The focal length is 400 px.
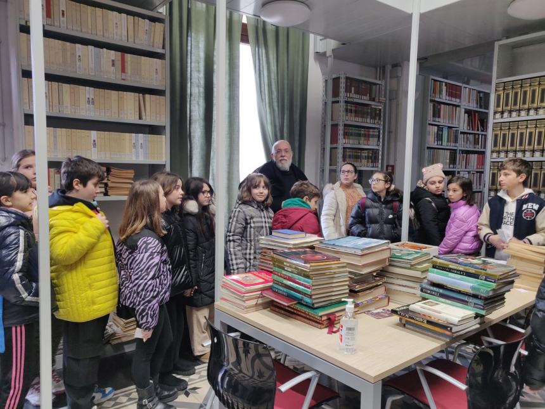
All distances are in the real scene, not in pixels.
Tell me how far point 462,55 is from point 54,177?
4652 millimetres

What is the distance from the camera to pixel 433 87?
17.3 ft

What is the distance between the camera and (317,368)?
1431mm

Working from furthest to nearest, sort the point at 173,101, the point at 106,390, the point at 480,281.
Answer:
the point at 173,101 > the point at 106,390 > the point at 480,281

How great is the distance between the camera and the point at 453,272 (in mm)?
1750

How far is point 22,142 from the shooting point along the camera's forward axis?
275cm

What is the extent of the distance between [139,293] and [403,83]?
4.58 m

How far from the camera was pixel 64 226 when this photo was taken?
191 centimetres

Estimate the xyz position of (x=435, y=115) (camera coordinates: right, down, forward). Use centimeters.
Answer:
(218, -119, 533)

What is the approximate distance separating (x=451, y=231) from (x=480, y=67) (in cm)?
398

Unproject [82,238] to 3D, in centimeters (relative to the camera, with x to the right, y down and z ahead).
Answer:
(-91, 16, 190)

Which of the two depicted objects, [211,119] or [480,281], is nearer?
[480,281]

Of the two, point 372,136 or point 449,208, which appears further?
point 372,136

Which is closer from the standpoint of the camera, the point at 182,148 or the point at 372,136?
the point at 182,148

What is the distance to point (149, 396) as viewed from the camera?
2.22 metres

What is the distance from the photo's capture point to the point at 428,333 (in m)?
1.57

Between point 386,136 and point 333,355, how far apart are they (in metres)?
4.64

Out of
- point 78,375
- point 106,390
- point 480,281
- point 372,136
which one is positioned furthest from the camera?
point 372,136

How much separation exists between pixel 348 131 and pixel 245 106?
132cm

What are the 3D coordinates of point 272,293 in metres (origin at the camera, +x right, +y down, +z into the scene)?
(0.00, 0.40, 1.78)

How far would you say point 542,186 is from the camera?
3.72 meters

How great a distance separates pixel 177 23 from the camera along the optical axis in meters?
3.77

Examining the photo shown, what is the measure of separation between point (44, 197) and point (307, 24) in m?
3.07
